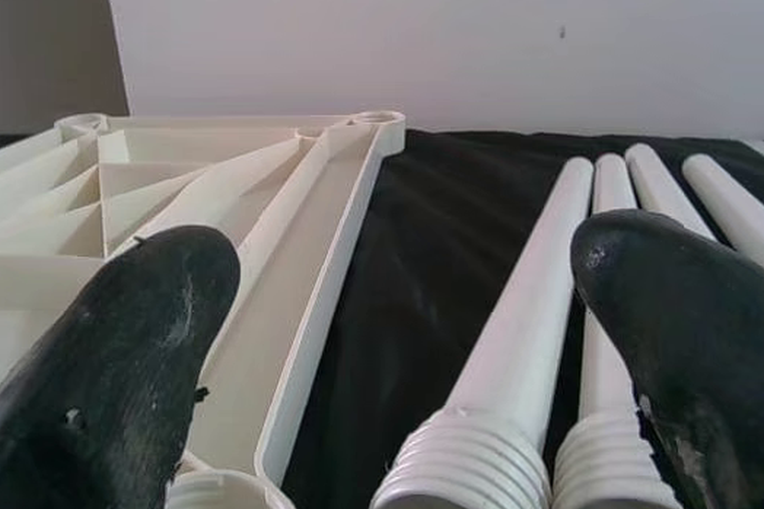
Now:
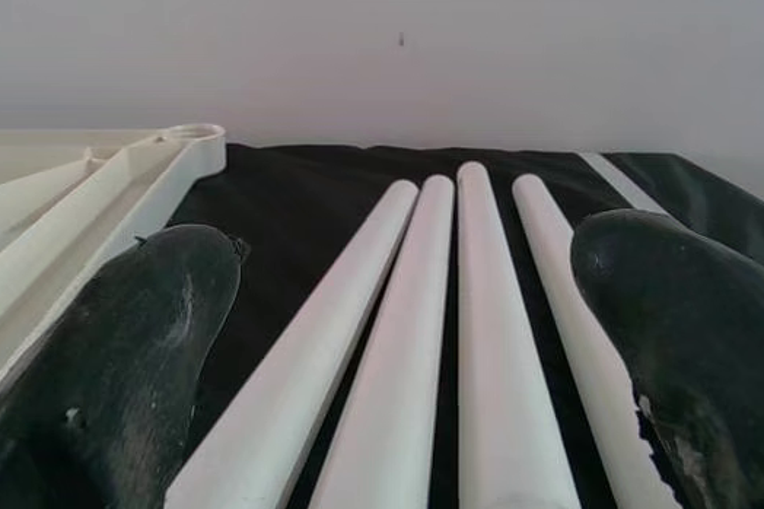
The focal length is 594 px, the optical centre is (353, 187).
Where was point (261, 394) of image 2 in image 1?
[527, 299]
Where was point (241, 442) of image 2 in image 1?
[527, 326]
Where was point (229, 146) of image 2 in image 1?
[408, 131]
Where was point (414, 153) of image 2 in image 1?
[577, 139]
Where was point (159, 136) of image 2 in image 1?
[350, 120]
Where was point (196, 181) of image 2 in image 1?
[383, 159]
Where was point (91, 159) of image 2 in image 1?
[303, 137]
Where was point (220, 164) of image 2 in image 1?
[401, 146]
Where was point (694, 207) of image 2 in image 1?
out of view
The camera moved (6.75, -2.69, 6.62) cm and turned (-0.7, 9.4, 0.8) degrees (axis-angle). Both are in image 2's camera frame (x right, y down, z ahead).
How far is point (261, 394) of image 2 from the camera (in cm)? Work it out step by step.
In image 1: (527, 299)
Lens distortion: small
With the camera's turn undone = (527, 299) rotated by (0.7, -9.4, -0.8) degrees = (426, 286)
Shift in x = 426 − 261 = 165 px
Pixels from centre = 426 − 353 = 73 px
Depth = (focal length × move right − pixels from centre × move ahead) ÷ shift = (594 × 6.75 − 73 × 6.62) ÷ 165 = (4009.5 − 483.26) ÷ 165 = 3526.24 ÷ 165 = 21.4 cm
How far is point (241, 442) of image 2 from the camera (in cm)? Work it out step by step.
In image 1: (527, 326)
Lens distortion: small
With the camera's turn undone = (527, 326) rotated by (0.7, -9.4, -0.8) degrees = (427, 312)
Shift in x = 427 − 241 = 186 px
Pixels from centre = 427 − 353 = 74 px
Depth = (focal length × move right − pixels from centre × move ahead) ÷ shift = (594 × 6.75 − 74 × 6.62) ÷ 186 = (4009.5 − 489.88) ÷ 186 = 3519.62 ÷ 186 = 18.9 cm
